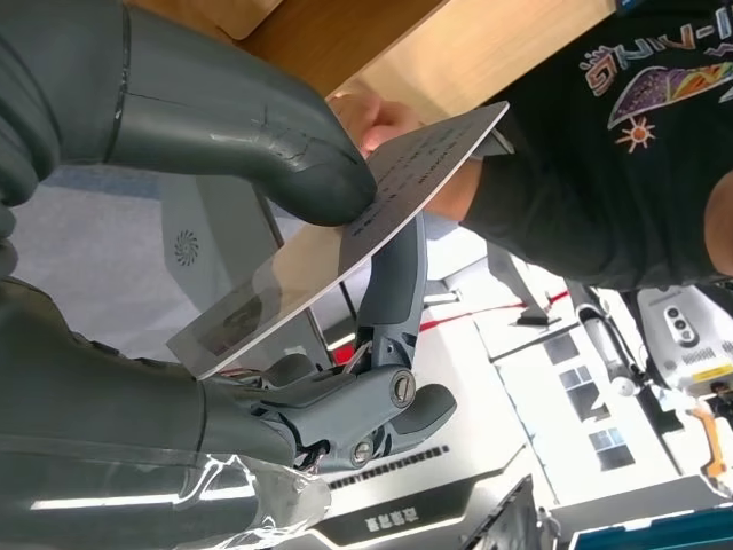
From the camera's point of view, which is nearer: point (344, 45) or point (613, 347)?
point (344, 45)

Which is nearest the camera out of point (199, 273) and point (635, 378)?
point (199, 273)

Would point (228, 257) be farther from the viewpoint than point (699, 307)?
nope

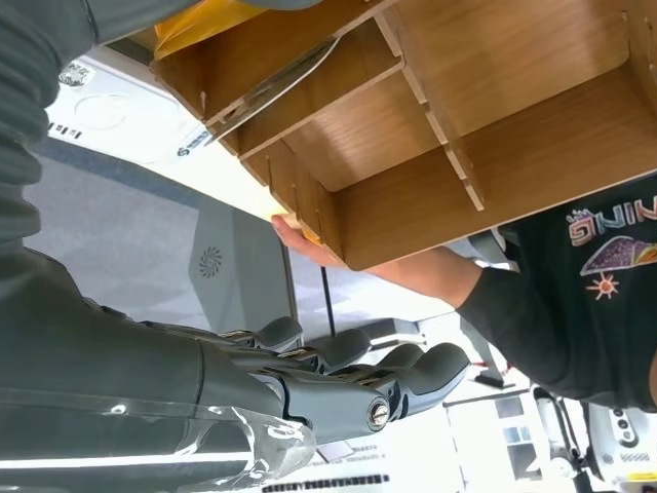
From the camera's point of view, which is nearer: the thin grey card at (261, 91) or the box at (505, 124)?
the thin grey card

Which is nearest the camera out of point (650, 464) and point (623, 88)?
point (623, 88)

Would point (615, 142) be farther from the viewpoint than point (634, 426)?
nope

